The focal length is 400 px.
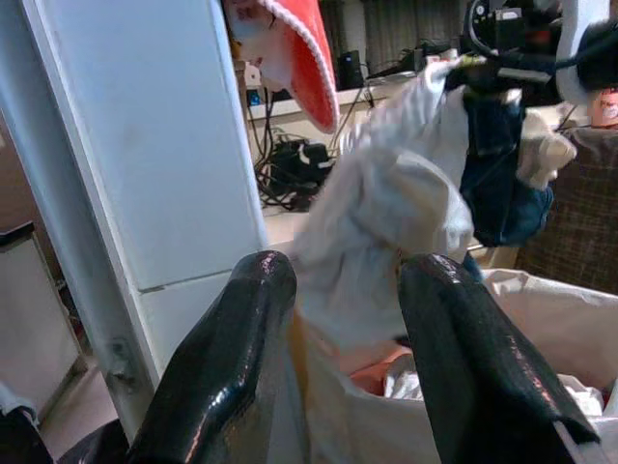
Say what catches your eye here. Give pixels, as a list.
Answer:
- power strip (290, 160)
- red cloth (300, 48)

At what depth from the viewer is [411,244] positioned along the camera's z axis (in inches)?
12.96

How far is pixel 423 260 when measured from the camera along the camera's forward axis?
94 millimetres

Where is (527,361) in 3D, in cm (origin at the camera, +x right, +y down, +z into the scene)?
(3.3, 1.9, 5.9)

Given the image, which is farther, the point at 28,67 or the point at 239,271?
the point at 28,67

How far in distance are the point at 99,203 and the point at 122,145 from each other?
5.3 centimetres

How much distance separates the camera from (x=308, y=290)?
0.390m

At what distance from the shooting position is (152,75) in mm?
323

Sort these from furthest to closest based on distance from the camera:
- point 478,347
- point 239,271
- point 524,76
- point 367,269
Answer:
point 367,269
point 524,76
point 239,271
point 478,347

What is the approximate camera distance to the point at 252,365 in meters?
0.061

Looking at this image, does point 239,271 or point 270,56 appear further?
point 270,56

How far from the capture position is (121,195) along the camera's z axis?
0.336 m

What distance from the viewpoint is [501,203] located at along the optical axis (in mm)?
348

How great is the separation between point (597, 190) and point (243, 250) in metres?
0.544

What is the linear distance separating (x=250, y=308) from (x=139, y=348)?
34.8 centimetres

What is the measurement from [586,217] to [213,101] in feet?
1.901

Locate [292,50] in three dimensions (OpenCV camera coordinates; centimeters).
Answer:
(-2.2, -20.9, 43.0)

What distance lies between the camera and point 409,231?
32.6 cm
